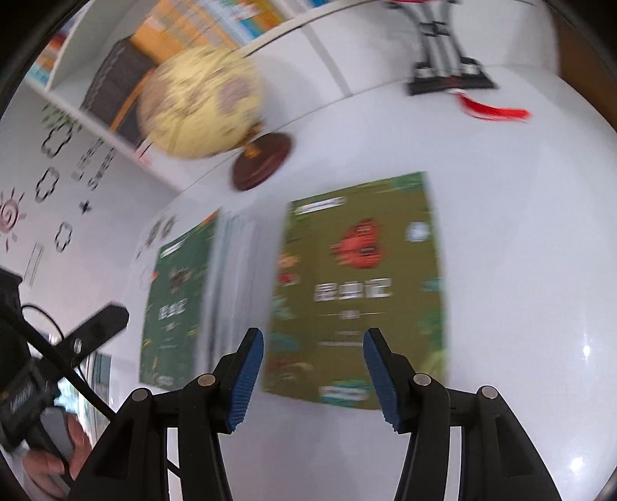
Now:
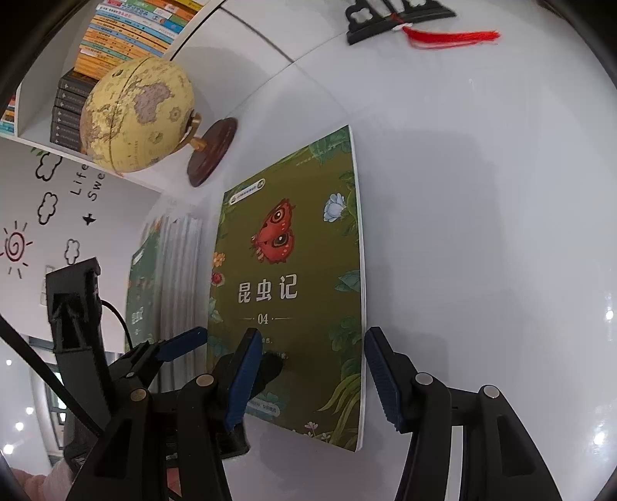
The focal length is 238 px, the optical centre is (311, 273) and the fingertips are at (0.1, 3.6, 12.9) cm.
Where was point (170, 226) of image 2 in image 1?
[227, 222]
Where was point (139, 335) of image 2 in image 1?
[177, 328]
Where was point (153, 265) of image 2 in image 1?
[204, 257]
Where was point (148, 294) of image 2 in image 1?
[193, 285]
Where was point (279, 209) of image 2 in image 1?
[365, 225]
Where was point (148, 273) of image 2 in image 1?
[195, 265]
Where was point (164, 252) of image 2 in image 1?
[221, 245]
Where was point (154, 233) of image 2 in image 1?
[204, 226]
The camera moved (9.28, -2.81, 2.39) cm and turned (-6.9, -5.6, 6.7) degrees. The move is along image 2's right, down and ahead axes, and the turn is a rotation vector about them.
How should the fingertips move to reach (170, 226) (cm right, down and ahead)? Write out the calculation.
Match in image 1: (227, 222)
Lens distortion: too large to triangulate
Depth ≈ 25.8 cm
Right of the camera ≈ -17.8 cm
Down from the camera ≈ -5.9 cm
From the fingertips = (right, down, depth) − fingertips = (-17.8, -5.9, 25.8) − (0.1, 3.6, 12.9) = (-17.9, -9.5, 12.9) cm
Between the fingers? no
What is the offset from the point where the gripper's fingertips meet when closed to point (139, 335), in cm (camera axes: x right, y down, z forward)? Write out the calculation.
Match in image 1: (177, 328)
Lens distortion: too large to triangulate
Depth ≈ 23.9 cm
Right of the camera ≈ -22.1 cm
Down from the camera ≈ 8.0 cm
From the fingertips = (right, down, depth) − fingertips = (-22.1, 8.0, 23.9) − (0.1, 3.6, 12.9) = (-22.2, 4.4, 11.0) cm
Between the fingers? no
